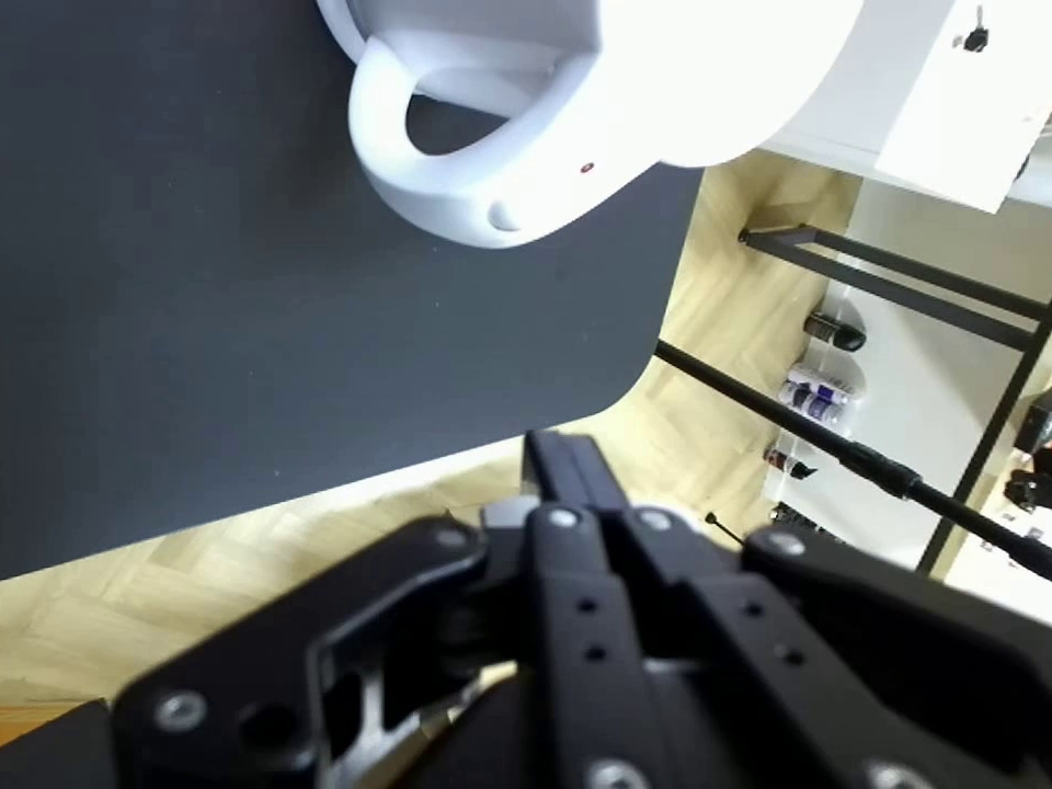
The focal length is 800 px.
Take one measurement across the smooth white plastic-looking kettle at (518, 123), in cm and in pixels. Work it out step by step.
True span ≈ 15.6 cm
Edge pixels: (349, 123), (784, 123)
Span in the image = 784 - 349 = 435 px
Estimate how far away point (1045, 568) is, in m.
0.784
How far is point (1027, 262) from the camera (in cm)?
184.0
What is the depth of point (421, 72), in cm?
32.9
